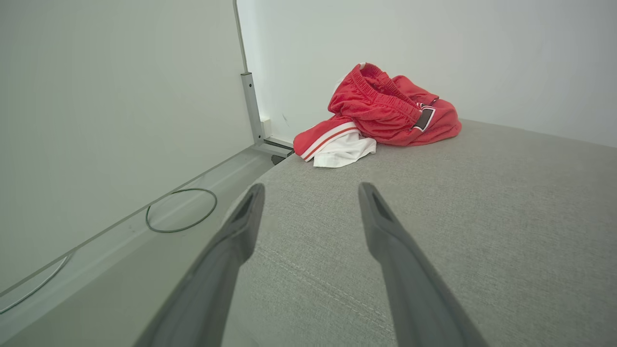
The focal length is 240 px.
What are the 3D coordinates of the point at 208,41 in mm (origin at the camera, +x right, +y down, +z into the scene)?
(-328, -468, 747)

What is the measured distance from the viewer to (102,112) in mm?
564

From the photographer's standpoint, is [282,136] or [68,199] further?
[282,136]

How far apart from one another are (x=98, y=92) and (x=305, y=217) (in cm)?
62.7

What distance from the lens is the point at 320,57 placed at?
812 millimetres

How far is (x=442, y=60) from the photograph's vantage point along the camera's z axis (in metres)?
0.62

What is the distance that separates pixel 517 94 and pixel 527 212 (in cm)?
49.3

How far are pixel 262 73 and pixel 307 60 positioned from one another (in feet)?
0.79

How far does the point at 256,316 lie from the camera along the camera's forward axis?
225 mm

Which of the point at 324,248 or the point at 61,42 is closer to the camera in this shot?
the point at 324,248

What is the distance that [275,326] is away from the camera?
0.707 ft

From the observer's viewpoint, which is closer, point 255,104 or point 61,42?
point 61,42

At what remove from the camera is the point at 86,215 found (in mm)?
587

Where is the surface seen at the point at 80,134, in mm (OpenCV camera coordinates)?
(-550, -122, 537)

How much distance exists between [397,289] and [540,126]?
76.4 cm

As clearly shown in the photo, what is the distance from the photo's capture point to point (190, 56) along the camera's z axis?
711 mm

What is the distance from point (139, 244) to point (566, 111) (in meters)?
1.21

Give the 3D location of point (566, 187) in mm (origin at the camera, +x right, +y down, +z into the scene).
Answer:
(313, 3, 271)

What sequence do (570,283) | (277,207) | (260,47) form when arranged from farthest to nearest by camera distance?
1. (260,47)
2. (277,207)
3. (570,283)

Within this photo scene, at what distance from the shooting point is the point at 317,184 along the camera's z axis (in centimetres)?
33.4

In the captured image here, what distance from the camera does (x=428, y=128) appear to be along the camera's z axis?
37.4 centimetres

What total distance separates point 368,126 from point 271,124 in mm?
795

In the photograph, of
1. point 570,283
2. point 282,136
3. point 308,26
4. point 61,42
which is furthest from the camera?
point 282,136
